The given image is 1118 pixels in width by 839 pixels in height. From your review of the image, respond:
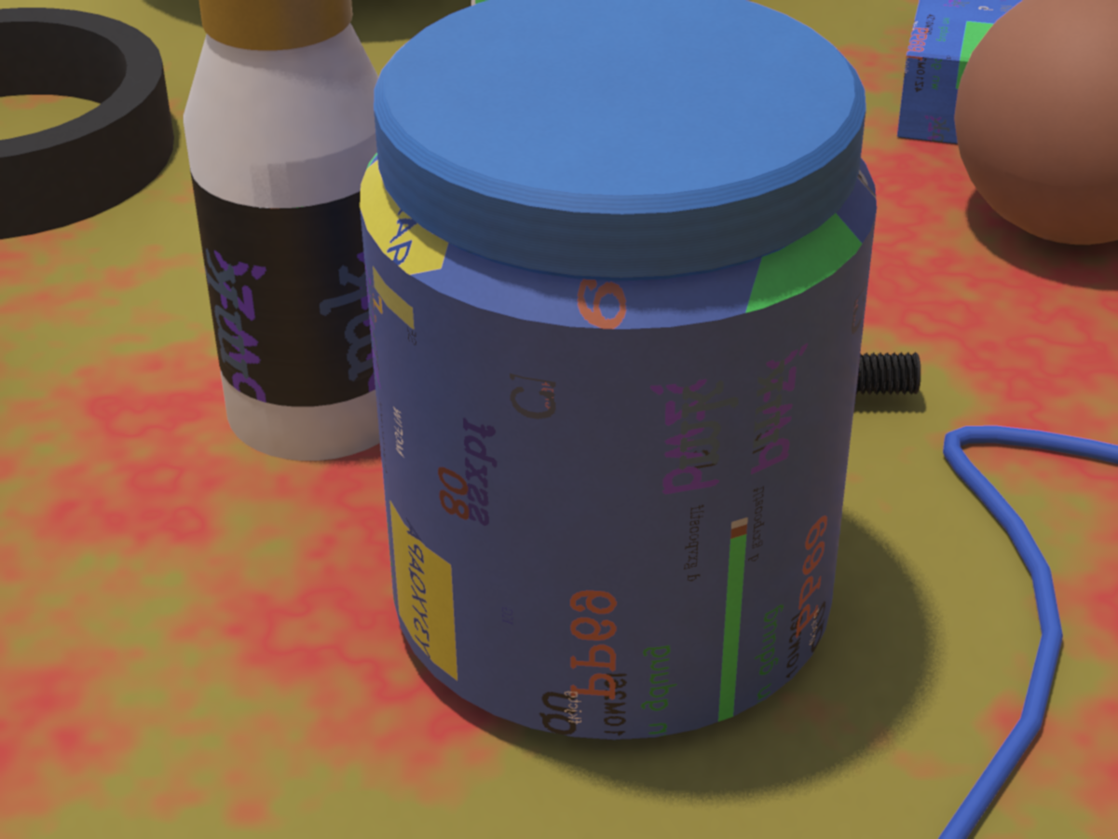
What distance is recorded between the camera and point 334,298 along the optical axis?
0.377 metres

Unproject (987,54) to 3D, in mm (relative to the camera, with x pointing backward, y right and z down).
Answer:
(-448, 107, -91)

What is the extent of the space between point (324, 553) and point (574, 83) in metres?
0.128

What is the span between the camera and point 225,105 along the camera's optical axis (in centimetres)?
35.5

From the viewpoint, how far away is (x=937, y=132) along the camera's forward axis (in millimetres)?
515

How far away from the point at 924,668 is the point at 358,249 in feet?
0.470

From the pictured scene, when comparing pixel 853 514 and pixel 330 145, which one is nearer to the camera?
pixel 330 145

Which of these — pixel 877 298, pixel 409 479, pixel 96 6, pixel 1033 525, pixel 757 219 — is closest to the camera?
pixel 757 219

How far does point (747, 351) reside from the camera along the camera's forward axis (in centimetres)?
27.9

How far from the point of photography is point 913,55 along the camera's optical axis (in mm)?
503

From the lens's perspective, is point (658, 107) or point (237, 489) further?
point (237, 489)

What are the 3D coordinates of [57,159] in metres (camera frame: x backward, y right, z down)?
(-0.472, -0.132, -0.068)

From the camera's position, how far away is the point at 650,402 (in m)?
0.280

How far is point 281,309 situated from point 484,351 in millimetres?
107

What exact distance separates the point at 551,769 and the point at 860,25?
0.333m

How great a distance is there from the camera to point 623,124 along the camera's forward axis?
0.923 feet

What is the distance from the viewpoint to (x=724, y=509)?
29.7 cm

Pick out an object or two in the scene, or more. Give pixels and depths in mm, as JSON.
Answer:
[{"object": "jar", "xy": [616, 351], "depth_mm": 274}]
